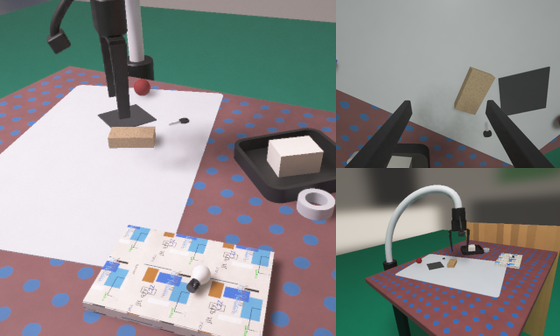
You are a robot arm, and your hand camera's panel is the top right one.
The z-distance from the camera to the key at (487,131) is 27.0 centimetres.
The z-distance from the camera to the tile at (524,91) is 22.9 centimetres.
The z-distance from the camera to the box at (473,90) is 20.6 centimetres.
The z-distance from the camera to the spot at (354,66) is 21.1 centimetres.
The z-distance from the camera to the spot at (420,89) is 23.0 centimetres.
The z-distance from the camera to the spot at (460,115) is 25.5 centimetres.
